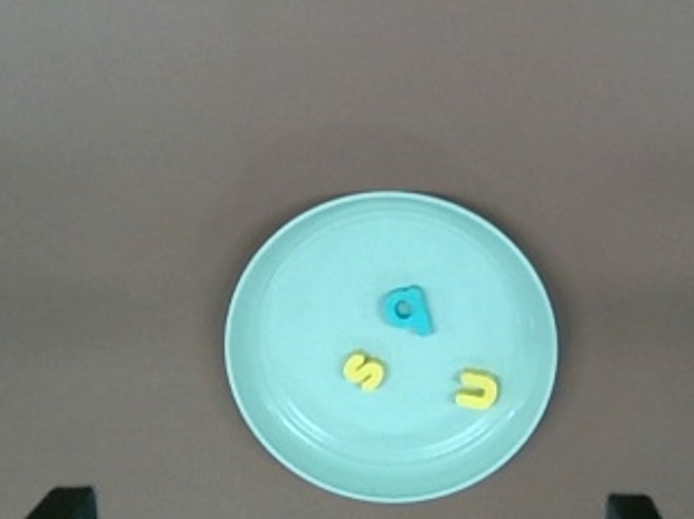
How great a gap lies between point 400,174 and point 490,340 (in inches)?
4.60

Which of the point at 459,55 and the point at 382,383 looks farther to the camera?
the point at 382,383

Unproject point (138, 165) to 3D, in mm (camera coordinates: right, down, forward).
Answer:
(-124, -57, 529)

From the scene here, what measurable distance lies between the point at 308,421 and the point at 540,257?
179mm

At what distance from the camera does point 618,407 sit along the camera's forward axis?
542 mm

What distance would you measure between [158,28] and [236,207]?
11.4cm

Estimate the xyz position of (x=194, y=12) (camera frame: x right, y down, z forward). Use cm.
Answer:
(-8.7, -14.2, 49.8)

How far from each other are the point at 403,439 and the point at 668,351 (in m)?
0.175

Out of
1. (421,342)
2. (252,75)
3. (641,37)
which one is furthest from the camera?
(421,342)

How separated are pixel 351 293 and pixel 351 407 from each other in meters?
0.076

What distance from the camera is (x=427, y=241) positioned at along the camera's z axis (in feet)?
1.704

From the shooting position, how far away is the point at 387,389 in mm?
552

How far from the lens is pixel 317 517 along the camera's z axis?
0.589 metres

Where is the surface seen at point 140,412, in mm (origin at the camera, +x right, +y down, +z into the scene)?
(-131, 97, 579)

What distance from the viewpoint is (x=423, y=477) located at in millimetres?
555

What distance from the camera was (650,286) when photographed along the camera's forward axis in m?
0.517

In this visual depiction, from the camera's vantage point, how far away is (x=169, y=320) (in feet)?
1.829

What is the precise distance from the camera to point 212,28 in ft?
1.639

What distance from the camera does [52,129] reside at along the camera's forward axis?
528mm

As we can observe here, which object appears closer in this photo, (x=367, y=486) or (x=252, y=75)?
(x=252, y=75)

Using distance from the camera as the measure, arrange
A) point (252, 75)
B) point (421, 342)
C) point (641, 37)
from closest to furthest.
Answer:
point (641, 37) < point (252, 75) < point (421, 342)

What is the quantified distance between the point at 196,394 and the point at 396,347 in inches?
5.23

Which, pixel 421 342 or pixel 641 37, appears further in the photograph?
pixel 421 342
